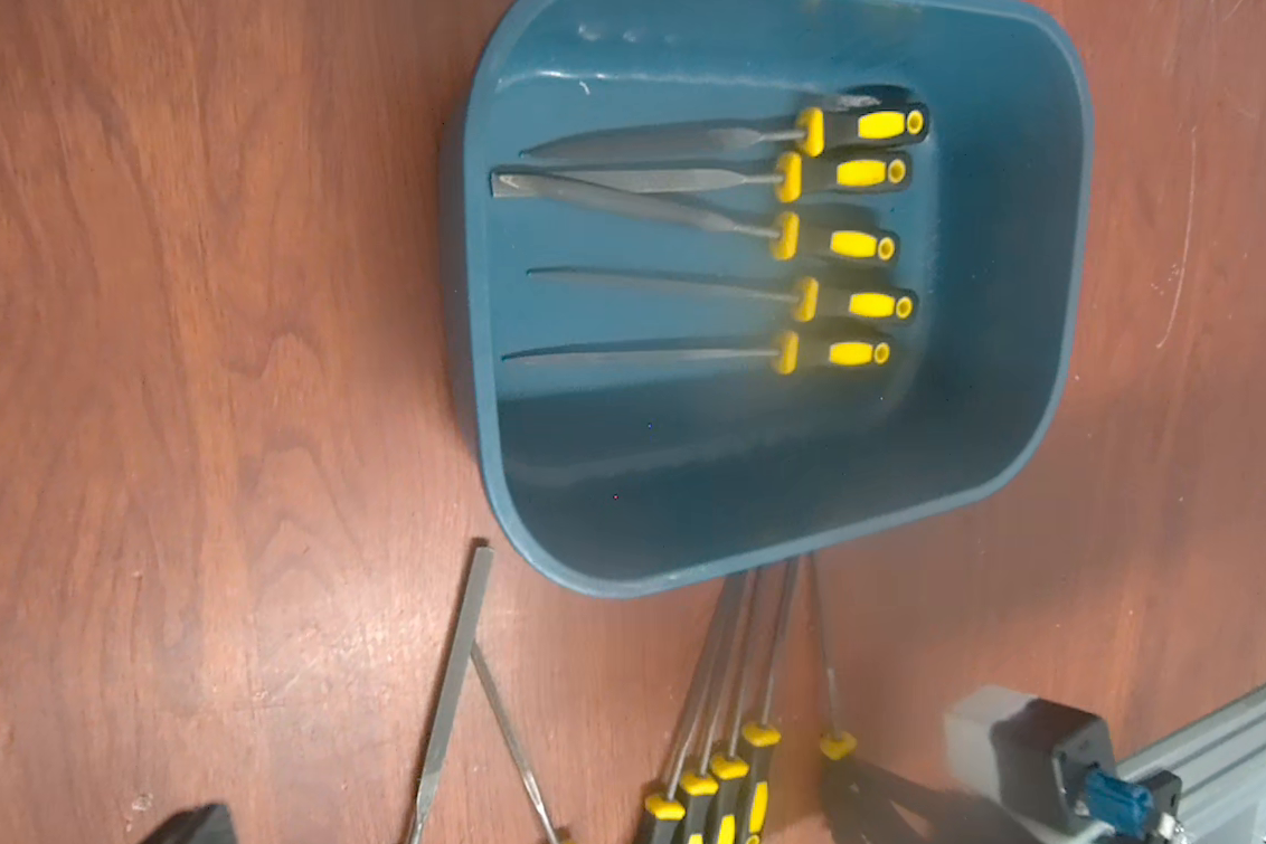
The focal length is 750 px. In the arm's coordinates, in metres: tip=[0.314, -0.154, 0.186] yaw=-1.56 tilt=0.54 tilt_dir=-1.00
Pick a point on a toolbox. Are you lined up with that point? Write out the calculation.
Toolbox: at (660, 473)
Spot straight below the gripper: (348, 472)
Offset right in the picture ≈ 0.114 m
Offset up in the picture ≈ -0.012 m
Picture right, in the arm's axes = (cos(yaw), sin(yaw)) = (cos(-1.56), sin(-1.56)) = (0.011, -1.000)
Picture up, in the arm's axes = (-sin(yaw), cos(yaw)) = (1.000, 0.011)
Move = offset right · picture right + offset up · picture up = 0.114 · (0.011, -1.000) + (-0.012) · (1.000, 0.011) = (-0.011, -0.114) m
New position = tip + move = (0.314, -0.154) + (-0.011, -0.114) = (0.303, -0.268) m
Length of the move = √((-0.011)² + (-0.114)²) = 0.115 m
Lined up (within 0.02 m)? 0.115 ≥ 0.02, so no
